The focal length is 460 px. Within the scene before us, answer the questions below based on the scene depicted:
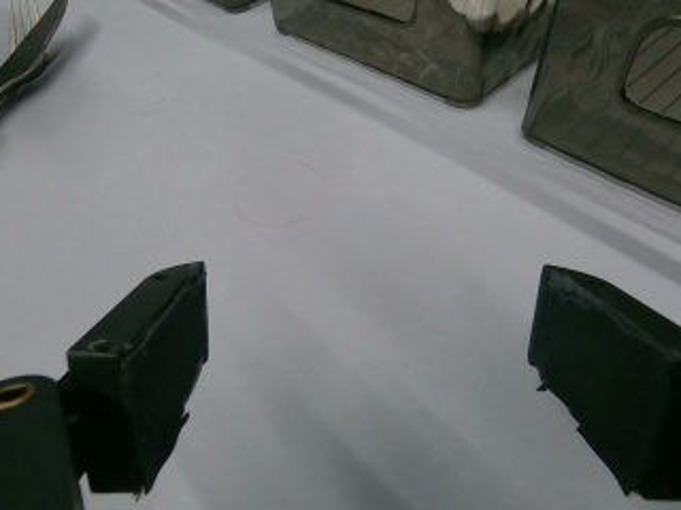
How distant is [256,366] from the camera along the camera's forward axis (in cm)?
14.6

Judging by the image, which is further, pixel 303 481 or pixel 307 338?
pixel 307 338

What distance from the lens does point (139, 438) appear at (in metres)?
0.065

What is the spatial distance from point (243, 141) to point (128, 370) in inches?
6.94

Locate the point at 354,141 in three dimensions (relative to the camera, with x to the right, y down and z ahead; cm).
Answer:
(0.6, -5.3, 21.4)

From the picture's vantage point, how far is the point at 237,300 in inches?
6.41

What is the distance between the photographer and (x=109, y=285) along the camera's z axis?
0.172m

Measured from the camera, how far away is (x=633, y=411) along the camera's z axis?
71 millimetres

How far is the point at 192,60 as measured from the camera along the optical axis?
0.277 meters

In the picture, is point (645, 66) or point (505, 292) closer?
point (505, 292)

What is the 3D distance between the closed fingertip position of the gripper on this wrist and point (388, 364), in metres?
0.042

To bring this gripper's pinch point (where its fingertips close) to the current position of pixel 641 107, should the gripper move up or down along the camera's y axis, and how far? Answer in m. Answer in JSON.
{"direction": "up", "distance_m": 0.057}

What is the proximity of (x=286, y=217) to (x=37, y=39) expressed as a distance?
219 millimetres

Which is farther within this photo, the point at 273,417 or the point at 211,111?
the point at 211,111

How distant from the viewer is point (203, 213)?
0.192m

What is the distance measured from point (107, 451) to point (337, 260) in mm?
114

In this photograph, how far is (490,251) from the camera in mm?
167

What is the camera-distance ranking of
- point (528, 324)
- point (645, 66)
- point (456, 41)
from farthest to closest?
point (645, 66) > point (456, 41) > point (528, 324)

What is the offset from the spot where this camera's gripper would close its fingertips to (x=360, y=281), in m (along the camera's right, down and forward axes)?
(0.002, 0.003, 0.051)

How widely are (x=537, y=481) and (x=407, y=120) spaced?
16.0 centimetres

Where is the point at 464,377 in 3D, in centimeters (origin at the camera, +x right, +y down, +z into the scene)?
(3.7, 3.6, 13.9)

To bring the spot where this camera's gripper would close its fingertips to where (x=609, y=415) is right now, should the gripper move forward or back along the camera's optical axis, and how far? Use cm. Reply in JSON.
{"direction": "back", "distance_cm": 3.6}

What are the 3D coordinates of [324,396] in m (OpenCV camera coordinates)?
(-0.005, 0.042, 0.138)

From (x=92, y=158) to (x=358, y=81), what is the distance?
0.141 m

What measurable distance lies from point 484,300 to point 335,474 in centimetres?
7.3

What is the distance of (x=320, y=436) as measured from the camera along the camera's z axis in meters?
0.131

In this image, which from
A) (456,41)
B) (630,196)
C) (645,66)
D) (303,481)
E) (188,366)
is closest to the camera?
(188,366)
